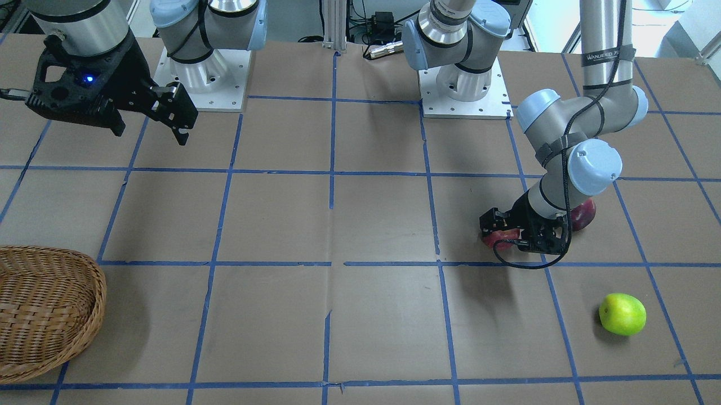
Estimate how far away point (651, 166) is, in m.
1.032
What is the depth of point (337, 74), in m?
1.141
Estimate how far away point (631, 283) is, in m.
0.865
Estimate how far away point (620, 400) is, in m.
0.744
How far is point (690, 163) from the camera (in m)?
1.035
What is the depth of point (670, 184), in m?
0.999
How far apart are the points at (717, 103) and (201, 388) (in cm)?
154.2
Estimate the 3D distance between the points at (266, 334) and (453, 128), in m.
0.696
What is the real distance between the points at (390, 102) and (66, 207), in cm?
83.1
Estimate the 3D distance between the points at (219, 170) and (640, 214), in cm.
102.6
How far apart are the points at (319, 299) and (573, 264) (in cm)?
56.8
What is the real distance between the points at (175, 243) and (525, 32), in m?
2.243
